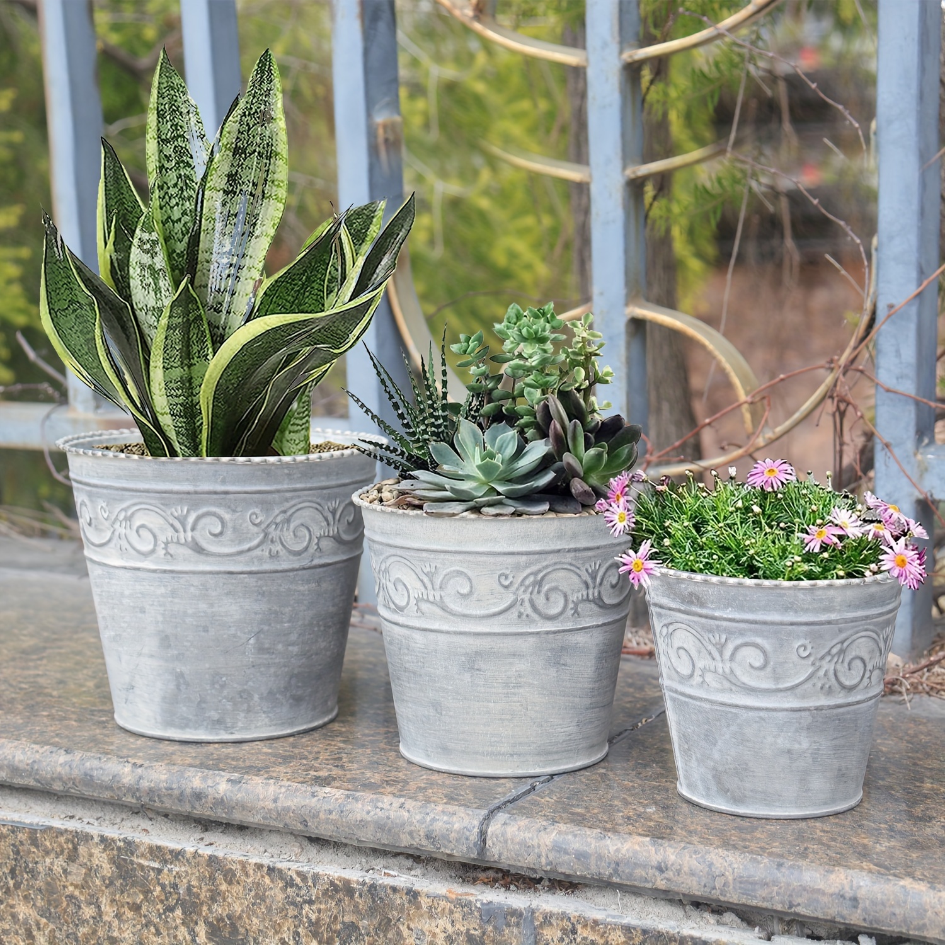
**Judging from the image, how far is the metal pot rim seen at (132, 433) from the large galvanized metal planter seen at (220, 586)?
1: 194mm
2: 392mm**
1: 194mm

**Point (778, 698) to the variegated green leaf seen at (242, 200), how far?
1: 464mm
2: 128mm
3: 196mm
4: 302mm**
1: 464mm

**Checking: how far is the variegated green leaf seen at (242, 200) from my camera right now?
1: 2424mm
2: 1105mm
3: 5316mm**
2: 1105mm

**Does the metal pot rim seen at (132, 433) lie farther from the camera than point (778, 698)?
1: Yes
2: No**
1: Yes

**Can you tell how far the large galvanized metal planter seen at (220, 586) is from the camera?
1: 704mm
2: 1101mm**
2: 1101mm

